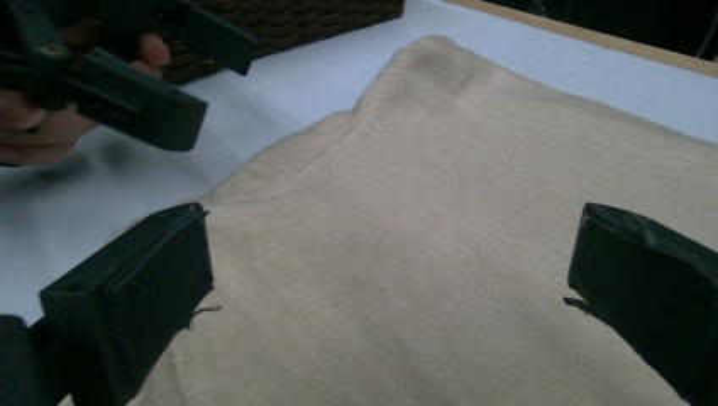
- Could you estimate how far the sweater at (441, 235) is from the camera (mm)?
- Close to 179 mm.
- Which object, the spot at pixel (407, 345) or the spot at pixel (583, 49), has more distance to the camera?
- That's the spot at pixel (583, 49).
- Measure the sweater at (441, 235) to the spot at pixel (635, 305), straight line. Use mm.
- 108 mm
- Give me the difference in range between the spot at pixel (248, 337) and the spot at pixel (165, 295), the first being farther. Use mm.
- My estimate is 75 mm.
